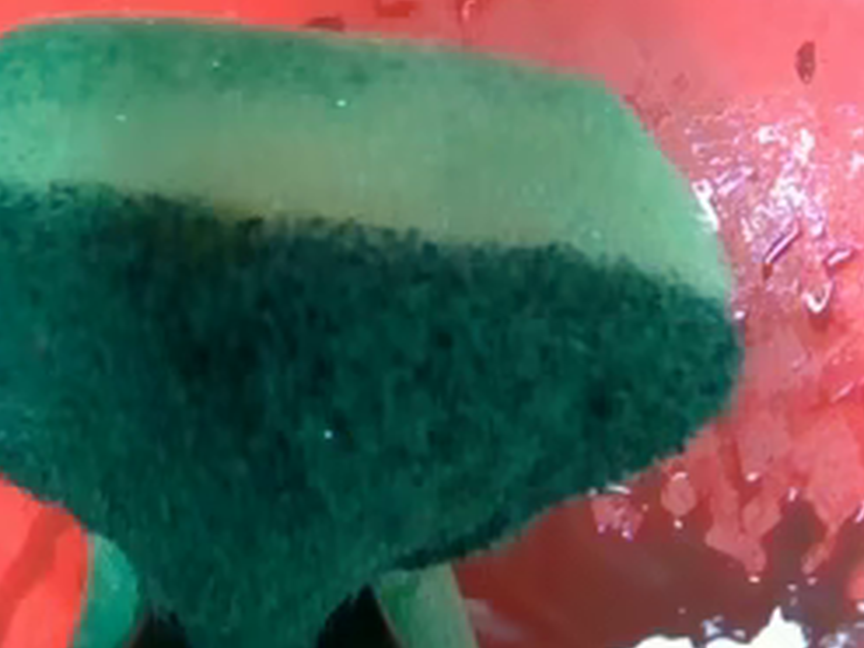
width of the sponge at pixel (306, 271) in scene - 1.8 in
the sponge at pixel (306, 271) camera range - 2.7 in
